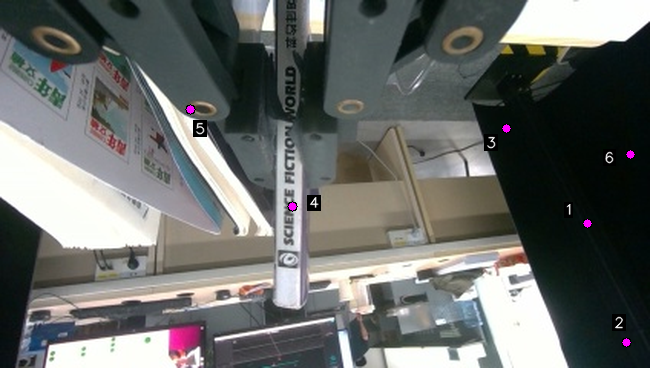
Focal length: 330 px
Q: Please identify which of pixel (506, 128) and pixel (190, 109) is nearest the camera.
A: pixel (190, 109)
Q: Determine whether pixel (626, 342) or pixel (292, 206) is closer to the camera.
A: pixel (292, 206)
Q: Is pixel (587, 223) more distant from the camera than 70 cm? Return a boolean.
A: true
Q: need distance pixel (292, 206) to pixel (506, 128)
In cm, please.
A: 168.2
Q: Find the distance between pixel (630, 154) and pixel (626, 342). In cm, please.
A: 66.5
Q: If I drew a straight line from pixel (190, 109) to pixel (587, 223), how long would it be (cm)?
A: 156.5
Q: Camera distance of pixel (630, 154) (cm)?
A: 122.7
